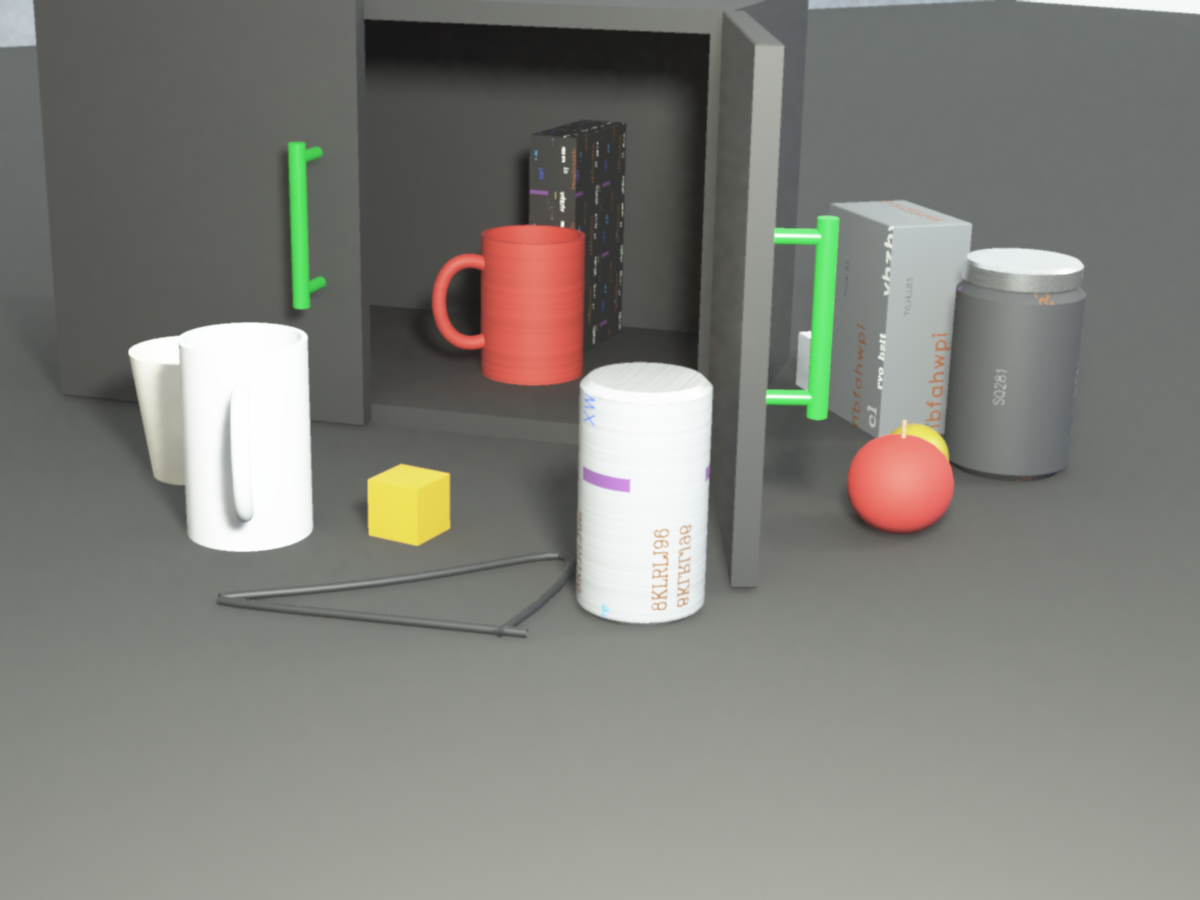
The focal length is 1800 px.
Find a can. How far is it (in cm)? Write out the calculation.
Location: (643, 493)
Edges: (637, 626), (647, 363)
Apparent size = sqrt((647 - 637)^2 + (626 - 363)^2) = 263 px
True size ≈ 13.2 cm
Depth = focal length * true size / apparent size = 1800 * 13.2 / 263 = 90.3 cm
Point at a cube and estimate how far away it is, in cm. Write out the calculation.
Location: (409, 504)
Edges: (368, 505), (449, 505)
Apparent size = 449 - 368 = 81 px
True size ≈ 4.6 cm
Depth = focal length * true size / apparent size = 1800 * 4.6 / 81 = 102.2 cm
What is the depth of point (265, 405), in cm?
97.6
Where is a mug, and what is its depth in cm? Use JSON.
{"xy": [246, 435], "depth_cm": 94.3}
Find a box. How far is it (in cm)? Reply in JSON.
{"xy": [588, 206], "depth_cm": 134.0}
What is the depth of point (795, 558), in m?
1.003
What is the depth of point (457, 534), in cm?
102.9
